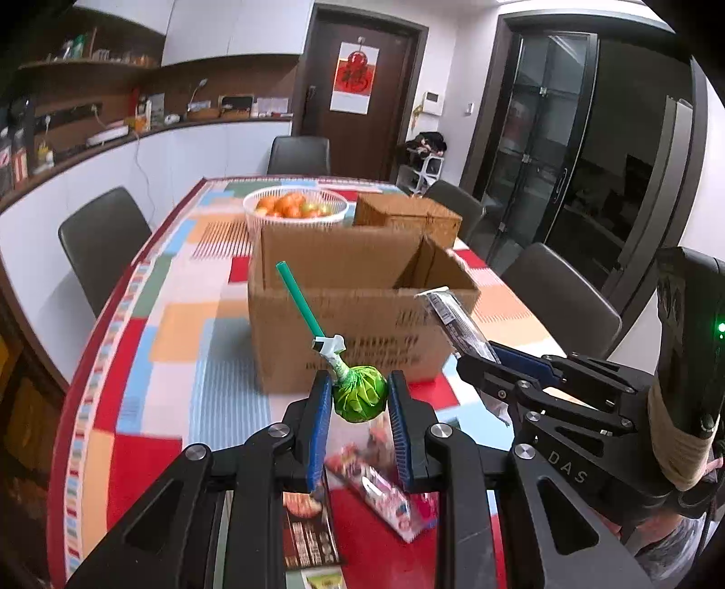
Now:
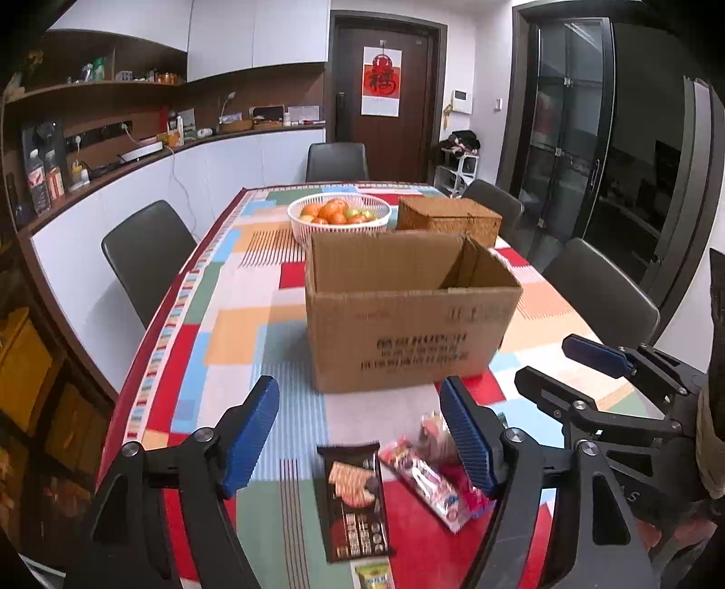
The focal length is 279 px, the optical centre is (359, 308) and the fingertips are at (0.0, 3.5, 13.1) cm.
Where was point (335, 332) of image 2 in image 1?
[278, 331]
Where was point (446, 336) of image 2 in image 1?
[396, 339]
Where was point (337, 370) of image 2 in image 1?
[281, 370]
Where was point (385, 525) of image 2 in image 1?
[334, 534]
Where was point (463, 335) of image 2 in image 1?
[415, 339]
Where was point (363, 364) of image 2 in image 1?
[308, 365]
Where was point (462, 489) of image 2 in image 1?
[414, 497]
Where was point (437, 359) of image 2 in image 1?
[387, 362]
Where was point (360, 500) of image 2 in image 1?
[306, 509]
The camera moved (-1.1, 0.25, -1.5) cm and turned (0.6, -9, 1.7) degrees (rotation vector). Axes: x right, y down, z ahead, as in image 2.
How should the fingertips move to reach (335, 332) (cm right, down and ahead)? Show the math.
Same point in image 1: (278, 331)
Lens distortion: too large to triangulate
Estimated depth ≈ 26.5 cm
Right of the camera = (x - centre x) * depth / focal length = (335 - 359) * 26.5 / 279 = -2.3 cm
Down from the camera = (y - centre y) * depth / focal length = (332 - 308) * 26.5 / 279 = 2.3 cm
From the fingertips = (right, down, depth) - fingertips = (-2.3, 2.3, 26.5) - (0.0, 3.5, 13.1) = (-2.3, -1.2, 13.4) cm
Between the fingers? no
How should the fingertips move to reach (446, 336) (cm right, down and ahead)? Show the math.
Same point in image 1: (396, 339)
Lens distortion: small
With the camera's turn undone = (396, 339) rotated by (-0.6, 9, -1.7) degrees = (443, 341)
Shift in y = 341 - 336 = 5 px, too small to triangulate
Estimated depth ≈ 28.8 cm
Right of the camera ≈ 9.3 cm
Down from the camera ≈ 3.0 cm
From the fingertips = (right, down, depth) - fingertips = (9.3, 3.0, 28.8) - (0.0, 3.5, 13.1) = (9.3, -0.5, 15.7) cm
Between the fingers? no
